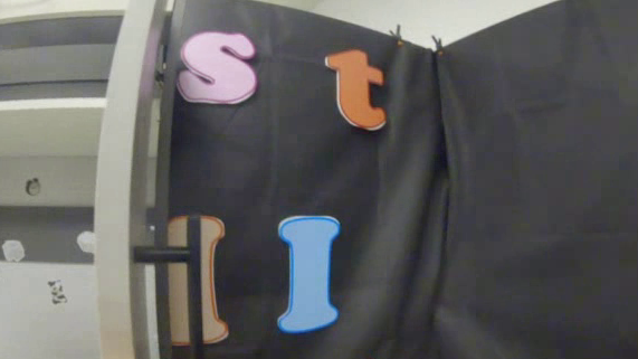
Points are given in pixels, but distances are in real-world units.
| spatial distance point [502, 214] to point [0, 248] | 107.9 cm |
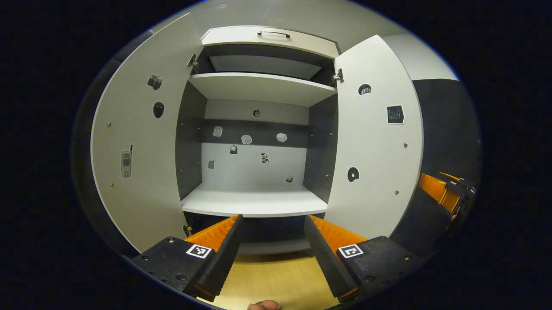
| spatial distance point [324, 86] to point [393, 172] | 35.1 cm |
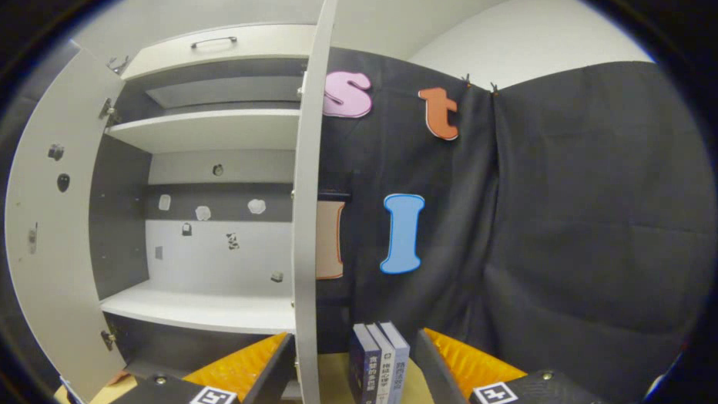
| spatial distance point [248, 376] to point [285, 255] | 65.6 cm |
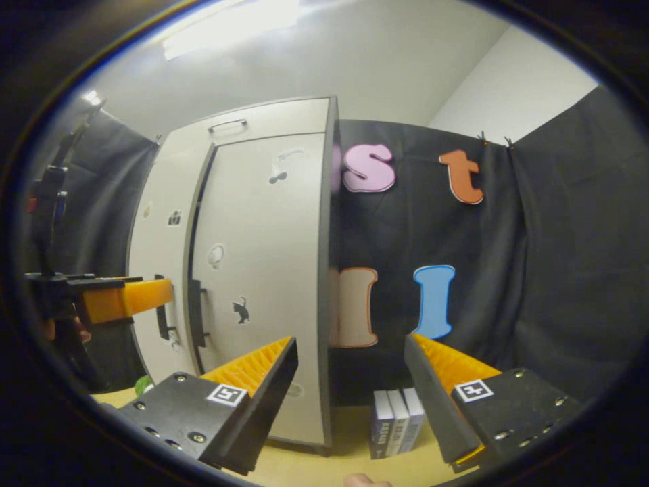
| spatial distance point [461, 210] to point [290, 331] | 72.3 cm |
